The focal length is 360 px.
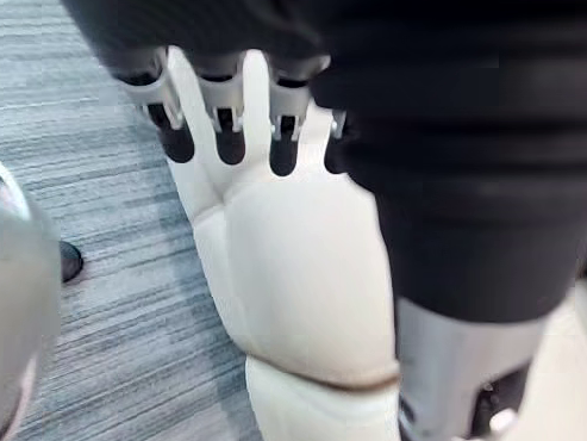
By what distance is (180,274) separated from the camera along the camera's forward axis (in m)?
0.533

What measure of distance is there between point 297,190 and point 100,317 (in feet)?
1.258

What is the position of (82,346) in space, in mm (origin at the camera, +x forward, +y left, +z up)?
(466, 285, -170)

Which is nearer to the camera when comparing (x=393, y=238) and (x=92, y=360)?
(x=393, y=238)

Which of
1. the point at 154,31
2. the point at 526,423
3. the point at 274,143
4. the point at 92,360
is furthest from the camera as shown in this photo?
the point at 92,360

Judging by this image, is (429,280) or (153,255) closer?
(429,280)

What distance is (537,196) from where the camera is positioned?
4.9cm

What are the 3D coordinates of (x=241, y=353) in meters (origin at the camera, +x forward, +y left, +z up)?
(0.551, 0.083, -0.210)

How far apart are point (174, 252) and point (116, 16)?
0.495m

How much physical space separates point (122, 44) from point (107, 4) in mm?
14

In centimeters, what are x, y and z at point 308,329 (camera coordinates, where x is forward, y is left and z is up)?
(26.7, -1.2, -8.3)

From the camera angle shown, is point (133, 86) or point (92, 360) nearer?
point (133, 86)

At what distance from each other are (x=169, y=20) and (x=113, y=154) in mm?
513

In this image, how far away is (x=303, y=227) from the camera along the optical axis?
25.6 cm

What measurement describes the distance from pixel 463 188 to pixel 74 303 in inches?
21.26

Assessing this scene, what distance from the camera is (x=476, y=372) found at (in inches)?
2.57

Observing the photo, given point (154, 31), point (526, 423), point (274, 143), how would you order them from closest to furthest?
point (154, 31) < point (274, 143) < point (526, 423)

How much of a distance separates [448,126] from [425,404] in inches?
2.22

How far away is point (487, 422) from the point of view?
7.1 centimetres

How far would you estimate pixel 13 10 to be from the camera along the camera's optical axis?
501mm

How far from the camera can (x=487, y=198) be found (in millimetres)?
50

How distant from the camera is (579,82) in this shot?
44mm

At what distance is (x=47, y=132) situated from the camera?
491 millimetres
